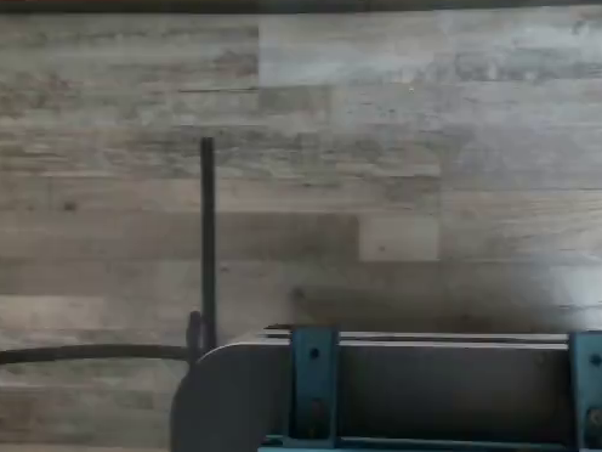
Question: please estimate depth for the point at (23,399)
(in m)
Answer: 1.050 m.

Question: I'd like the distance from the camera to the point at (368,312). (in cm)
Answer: 97.0 cm.

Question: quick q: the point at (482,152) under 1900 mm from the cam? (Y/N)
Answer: Y.

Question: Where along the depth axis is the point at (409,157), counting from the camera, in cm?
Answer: 96.3 cm.

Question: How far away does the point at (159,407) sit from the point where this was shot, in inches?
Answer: 40.1 in.

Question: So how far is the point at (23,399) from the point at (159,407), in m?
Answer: 0.198 m.

